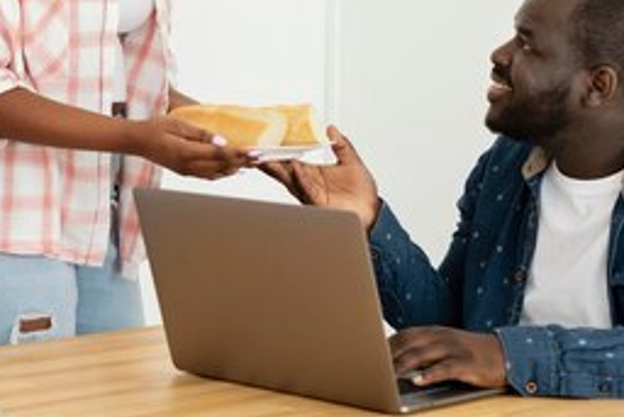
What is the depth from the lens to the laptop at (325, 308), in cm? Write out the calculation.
Edge pixels: (163, 326), (497, 393)
True size across the view: about 36.9 cm
Size in pixels = sqrt((497 - 163)^2 + (393 - 326)^2) = 341 px
Focal length: about 2120 px
Distance = focal length * true size / size in pixels = 2120 * 36.9 / 341 = 229.4 cm
